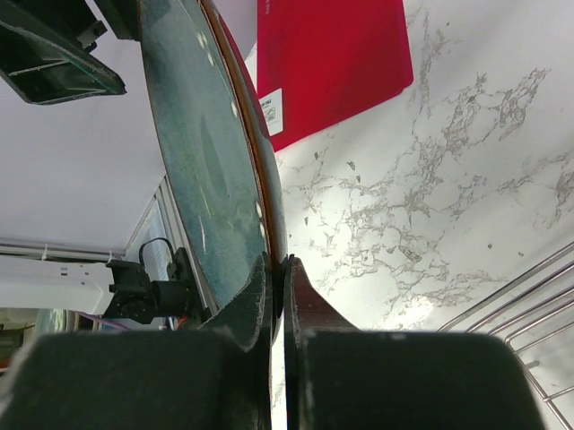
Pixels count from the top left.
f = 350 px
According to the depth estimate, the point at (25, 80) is 23.6 cm from the camera.
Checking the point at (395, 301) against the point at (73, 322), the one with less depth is the point at (395, 301).
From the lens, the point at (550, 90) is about 27.5 cm away.
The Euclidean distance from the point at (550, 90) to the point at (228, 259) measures 28.2 cm.
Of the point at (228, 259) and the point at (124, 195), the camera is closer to the point at (228, 259).
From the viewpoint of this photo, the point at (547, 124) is 27.2 cm away.
